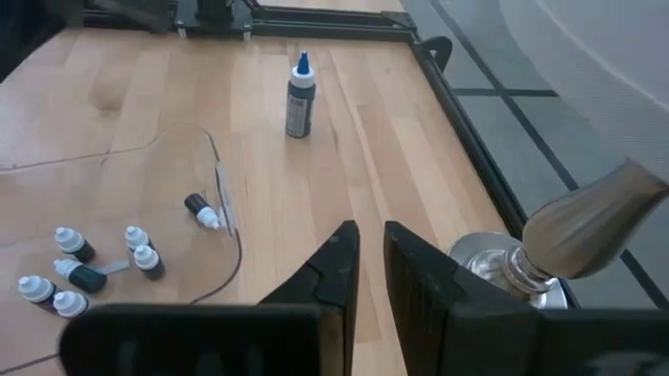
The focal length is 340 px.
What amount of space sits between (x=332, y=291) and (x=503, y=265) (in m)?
0.304

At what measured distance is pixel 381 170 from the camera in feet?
1.505

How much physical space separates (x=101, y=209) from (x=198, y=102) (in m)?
0.200

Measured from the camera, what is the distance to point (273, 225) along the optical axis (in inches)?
15.06

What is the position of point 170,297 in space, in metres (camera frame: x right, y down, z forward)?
(-0.153, 0.103, 0.317)

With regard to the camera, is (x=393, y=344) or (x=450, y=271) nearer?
(x=450, y=271)

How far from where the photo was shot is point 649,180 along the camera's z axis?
19.9 cm

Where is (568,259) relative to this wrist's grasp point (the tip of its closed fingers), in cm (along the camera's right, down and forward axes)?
(16.3, 3.5, 13.8)

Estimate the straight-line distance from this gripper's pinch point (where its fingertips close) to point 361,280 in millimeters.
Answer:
263

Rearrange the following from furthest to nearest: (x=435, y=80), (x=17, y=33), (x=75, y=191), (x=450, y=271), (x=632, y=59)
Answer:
(x=435, y=80)
(x=75, y=191)
(x=17, y=33)
(x=632, y=59)
(x=450, y=271)

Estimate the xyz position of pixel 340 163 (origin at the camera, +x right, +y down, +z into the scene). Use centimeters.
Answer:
(0.9, -3.2, 45.6)

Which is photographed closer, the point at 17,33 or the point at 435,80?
the point at 17,33

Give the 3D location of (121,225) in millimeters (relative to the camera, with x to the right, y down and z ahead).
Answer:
(-223, 40, 354)

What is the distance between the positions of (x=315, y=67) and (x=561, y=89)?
515mm

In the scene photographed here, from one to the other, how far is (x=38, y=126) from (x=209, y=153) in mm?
212

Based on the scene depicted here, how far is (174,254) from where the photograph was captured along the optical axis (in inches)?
13.48

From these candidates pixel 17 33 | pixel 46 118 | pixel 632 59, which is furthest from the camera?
pixel 46 118

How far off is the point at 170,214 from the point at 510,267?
348 mm

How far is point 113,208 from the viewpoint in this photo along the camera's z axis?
364 mm

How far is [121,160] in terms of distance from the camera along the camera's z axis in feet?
1.329

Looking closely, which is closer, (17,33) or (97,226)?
(17,33)

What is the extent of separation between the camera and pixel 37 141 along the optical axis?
0.404 m

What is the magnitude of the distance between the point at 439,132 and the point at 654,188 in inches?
13.29

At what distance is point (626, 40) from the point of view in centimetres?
9.6

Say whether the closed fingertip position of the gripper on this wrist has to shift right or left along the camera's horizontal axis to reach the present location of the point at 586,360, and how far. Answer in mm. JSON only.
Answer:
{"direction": "right", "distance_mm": 16}

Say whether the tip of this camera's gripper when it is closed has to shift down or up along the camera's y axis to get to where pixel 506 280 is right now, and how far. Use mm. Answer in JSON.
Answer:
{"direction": "down", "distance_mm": 67}

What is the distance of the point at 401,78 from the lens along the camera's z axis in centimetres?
60.4
